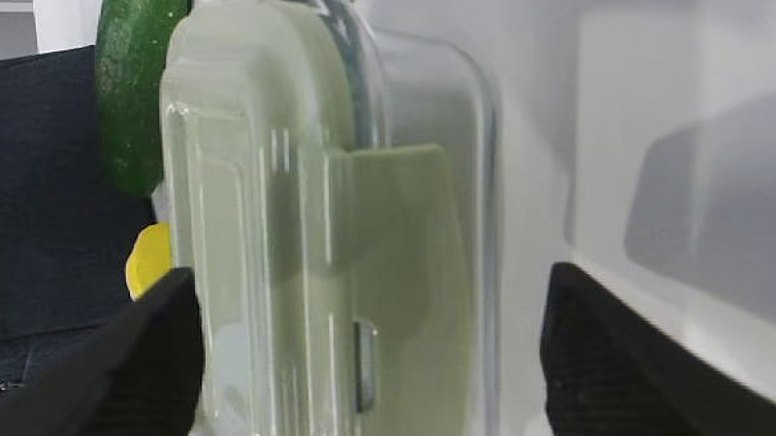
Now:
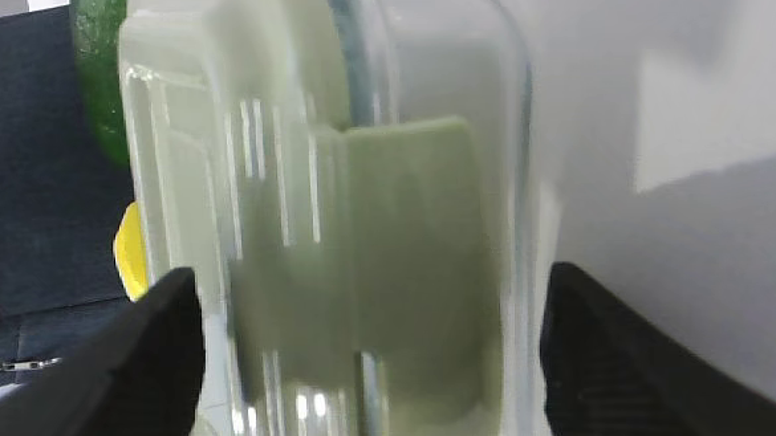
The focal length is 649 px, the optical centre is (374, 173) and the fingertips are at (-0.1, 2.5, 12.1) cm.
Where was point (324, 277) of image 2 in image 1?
[333, 265]
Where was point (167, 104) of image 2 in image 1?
[199, 133]
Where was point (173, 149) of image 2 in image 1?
[204, 170]
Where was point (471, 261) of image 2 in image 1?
[447, 258]
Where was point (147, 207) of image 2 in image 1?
[178, 219]
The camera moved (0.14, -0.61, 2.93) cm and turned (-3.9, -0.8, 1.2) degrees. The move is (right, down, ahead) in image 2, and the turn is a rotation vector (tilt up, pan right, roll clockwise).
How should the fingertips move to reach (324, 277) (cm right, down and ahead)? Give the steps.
Same point in image 1: (333, 265)
Lens distortion: small
Corrected for the turn = (333, 265) rotated by (3.9, 0.8, -1.2) degrees = (344, 221)
Shift in y = 221 - 277 = -56 px
Pixels from centre = 221 - 173 = 48 px
Depth = (focal length · move down - pixels from centre · move ahead) / shift = (649 · (-0.61) - 48 · 2.93) / (-56) = (-395.89 - 140.64) / (-56) = -536.53 / (-56) = 9.6 cm
Right of the camera = (x - centre x) · depth / focal length = (324 - 374) · 9.6 / 649 = -0.7 cm
Down from the camera = (y - centre y) · depth / focal length = (277 - 173) · 9.6 / 649 = 1.5 cm
Offset = (right, down, depth) - fingertips = (-0.7, 1.5, 9.6) - (-0.1, 2.5, 12.1) = (-0.6, -1.0, -2.5) cm
Between the fingers? no
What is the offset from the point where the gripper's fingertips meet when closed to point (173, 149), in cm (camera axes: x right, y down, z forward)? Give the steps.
Same point in image 1: (204, 170)
Lens distortion: small
Corrected for the turn = (204, 170) rotated by (3.9, 0.8, -1.2) degrees = (213, 129)
Shift in x = 213 - 173 = 40 px
Pixels from centre = 213 - 374 = -161 px
Depth = (focal length · move right - pixels from centre · move ahead) / shift = (649 · 0.14 - (-161) · 2.93) / 40 = (90.86 - (-471.73)) / 40 = 562.59 / 40 = 14.1 cm
Right of the camera = (x - centre x) · depth / focal length = (173 - 374) · 14.1 / 649 = -4.4 cm
Down from the camera = (y - centre y) · depth / focal length = (149 - 173) · 14.1 / 649 = -0.5 cm
Offset = (right, down, depth) - fingertips = (-4.4, -0.5, 14.1) - (-0.1, 2.5, 12.1) = (-4.3, -3.0, 2.0) cm
Between the fingers? no
